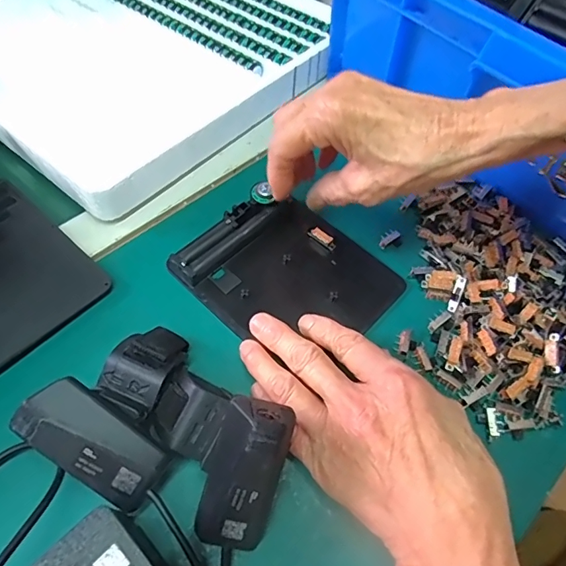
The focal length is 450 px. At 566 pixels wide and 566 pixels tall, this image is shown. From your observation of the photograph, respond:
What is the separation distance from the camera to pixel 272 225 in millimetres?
330

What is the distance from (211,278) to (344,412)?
0.14m

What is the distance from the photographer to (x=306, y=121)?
0.796 feet

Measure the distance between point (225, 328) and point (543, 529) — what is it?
11.87 inches

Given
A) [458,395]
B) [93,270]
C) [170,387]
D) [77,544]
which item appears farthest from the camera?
[93,270]

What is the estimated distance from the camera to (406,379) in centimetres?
21.9

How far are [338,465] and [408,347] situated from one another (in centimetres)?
9.7

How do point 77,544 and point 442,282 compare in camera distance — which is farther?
point 442,282

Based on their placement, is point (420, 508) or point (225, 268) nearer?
point (420, 508)

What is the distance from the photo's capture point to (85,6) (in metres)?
0.46

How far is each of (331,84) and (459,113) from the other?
6.8cm

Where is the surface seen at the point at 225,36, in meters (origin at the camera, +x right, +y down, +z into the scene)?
(-0.056, -0.238, 0.435)

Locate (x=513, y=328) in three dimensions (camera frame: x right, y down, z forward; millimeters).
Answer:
(144, 29, 282)

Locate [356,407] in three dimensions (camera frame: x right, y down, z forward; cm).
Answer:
(3.6, 6.0, 22.0)

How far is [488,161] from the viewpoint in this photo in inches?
9.01

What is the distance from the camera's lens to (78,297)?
0.959 feet

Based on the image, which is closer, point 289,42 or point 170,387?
point 170,387

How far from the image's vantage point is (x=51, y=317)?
0.28m

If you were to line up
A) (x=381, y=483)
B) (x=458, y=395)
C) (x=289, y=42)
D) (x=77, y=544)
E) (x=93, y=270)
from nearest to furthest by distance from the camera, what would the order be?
(x=77, y=544) < (x=381, y=483) < (x=458, y=395) < (x=93, y=270) < (x=289, y=42)

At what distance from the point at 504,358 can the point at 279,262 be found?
15.6 centimetres

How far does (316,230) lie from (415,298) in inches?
3.32

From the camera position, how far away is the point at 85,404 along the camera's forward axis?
220 mm

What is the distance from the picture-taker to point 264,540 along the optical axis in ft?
0.75
